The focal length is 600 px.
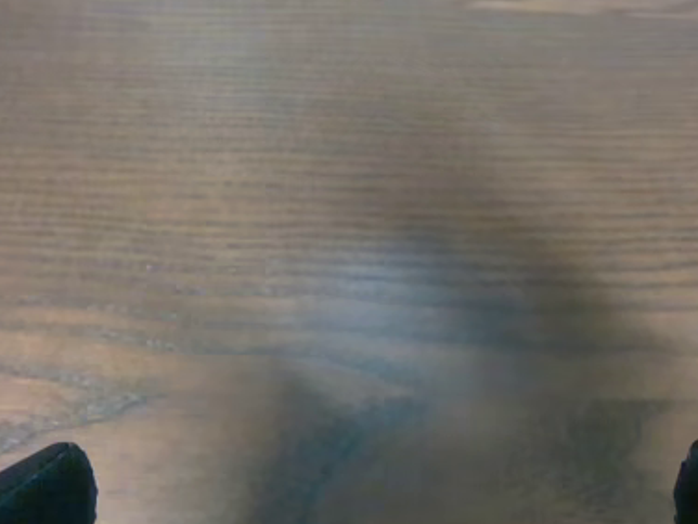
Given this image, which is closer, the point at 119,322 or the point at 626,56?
the point at 119,322

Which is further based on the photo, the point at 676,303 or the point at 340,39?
the point at 340,39

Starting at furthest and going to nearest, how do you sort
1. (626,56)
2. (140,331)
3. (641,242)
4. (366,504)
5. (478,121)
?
(626,56)
(478,121)
(641,242)
(140,331)
(366,504)

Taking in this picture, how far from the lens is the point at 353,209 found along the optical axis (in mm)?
217

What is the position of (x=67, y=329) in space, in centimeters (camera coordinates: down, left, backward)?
(2.1, 8.8, -19.3)

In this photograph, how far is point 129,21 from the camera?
0.260m

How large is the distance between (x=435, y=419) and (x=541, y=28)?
0.601 ft

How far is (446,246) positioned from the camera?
21.1cm

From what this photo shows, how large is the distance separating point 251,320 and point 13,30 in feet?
0.549

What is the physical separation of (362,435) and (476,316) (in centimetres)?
5.4

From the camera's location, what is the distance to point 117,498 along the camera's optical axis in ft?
0.556

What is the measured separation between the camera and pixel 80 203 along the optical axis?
21.6 cm

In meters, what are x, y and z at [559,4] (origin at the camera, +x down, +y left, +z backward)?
(-0.119, -0.097, -0.274)

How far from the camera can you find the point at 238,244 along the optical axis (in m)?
0.209

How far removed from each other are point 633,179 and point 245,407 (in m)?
0.166

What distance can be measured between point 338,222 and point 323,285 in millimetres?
25

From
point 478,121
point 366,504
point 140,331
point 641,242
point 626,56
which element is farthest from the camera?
point 626,56

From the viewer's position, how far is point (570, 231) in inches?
8.47

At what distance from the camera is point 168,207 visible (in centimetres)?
21.6

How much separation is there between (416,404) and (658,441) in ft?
0.248

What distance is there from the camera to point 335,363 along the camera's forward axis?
7.47 inches

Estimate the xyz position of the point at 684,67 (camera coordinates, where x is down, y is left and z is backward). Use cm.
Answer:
(-8.5, -14.7, -25.7)

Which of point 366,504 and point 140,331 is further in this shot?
point 140,331
